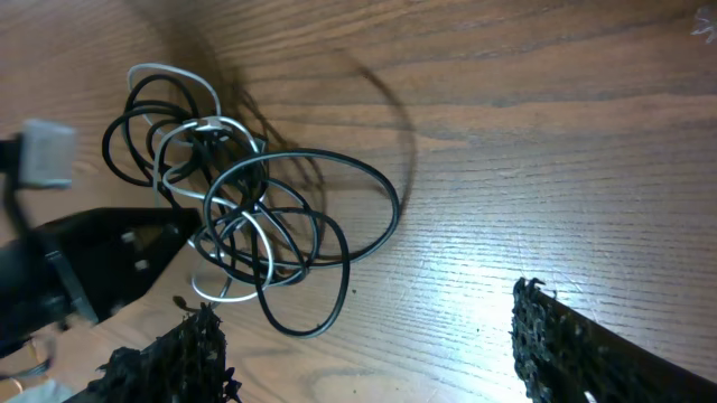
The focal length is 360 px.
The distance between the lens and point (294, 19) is 0.250 m.
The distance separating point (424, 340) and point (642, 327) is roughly 0.131 m.
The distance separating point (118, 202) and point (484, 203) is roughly 0.430 m.
